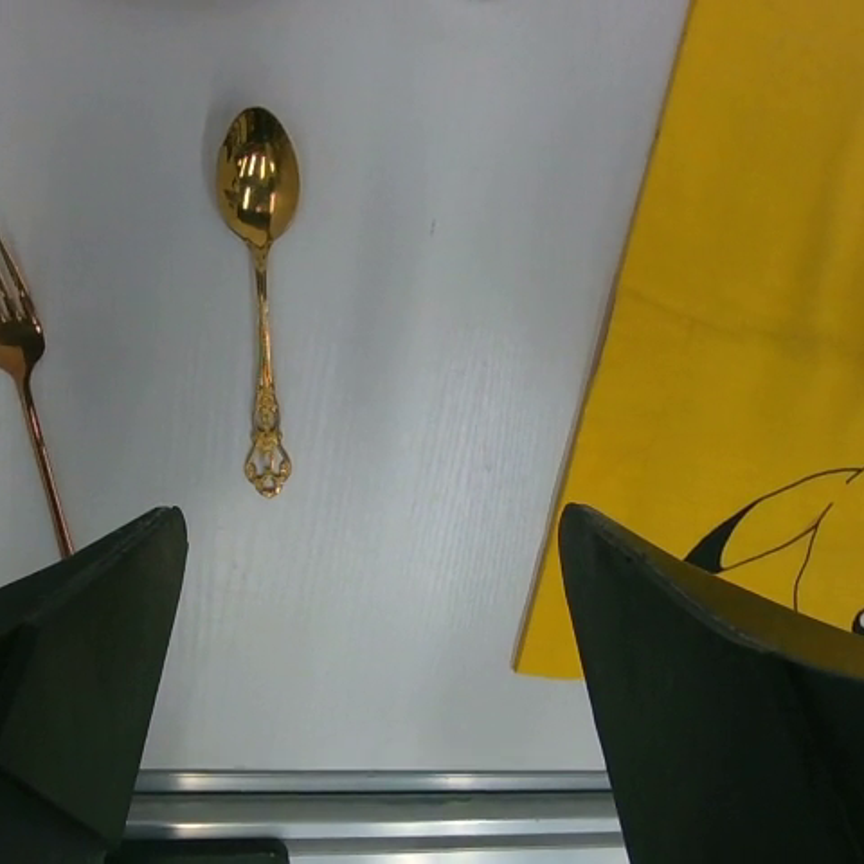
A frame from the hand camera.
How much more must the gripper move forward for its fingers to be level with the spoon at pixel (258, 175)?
Approx. 17.8 centimetres.
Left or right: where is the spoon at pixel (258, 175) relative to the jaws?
Left for the spoon at pixel (258, 175).
